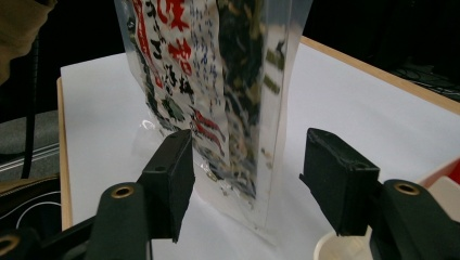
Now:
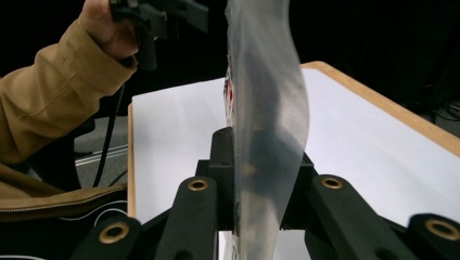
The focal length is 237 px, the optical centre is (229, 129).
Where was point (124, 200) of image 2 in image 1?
[58, 192]
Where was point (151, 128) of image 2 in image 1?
[87, 99]
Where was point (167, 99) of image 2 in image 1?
[107, 67]
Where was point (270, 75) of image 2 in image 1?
moved
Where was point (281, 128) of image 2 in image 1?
moved
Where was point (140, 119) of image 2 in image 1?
[72, 91]
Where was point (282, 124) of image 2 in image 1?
moved
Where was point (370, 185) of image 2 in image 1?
[346, 132]
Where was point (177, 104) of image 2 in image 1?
[119, 72]
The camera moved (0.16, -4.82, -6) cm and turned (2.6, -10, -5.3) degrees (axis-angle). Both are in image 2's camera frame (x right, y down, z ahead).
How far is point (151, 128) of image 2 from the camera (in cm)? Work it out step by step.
Same point in image 1: (87, 99)
Lens distortion: small
Without the rotation = (87, 99) rotated by (-2.6, 10, 5.3) degrees = (141, 102)
Parallax in y = 102 − 128 = -26 px
Pixels from centre = 102 − 129 = -27 px
Depth = (focal length × move down − pixels from centre × move ahead) / parallax = (237 × (-4.82) − (-27) × (-6)) / (-26) = (-1142.34 − 162) / (-26) = -1304.34 / (-26) = 50.2 cm
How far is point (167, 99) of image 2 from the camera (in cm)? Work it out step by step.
Same point in image 1: (107, 67)
Lens distortion: small
Without the rotation = (107, 67) rotated by (-2.6, 10, 5.3) degrees = (162, 74)
Parallax in y = 74 − 99 = -25 px
Pixels from centre = 74 − 129 = -55 px
Depth = (focal length × move down − pixels from centre × move ahead) / parallax = (237 × (-4.82) − (-55) × (-6)) / (-25) = (-1142.34 − 330) / (-25) = -1472.34 / (-25) = 58.9 cm
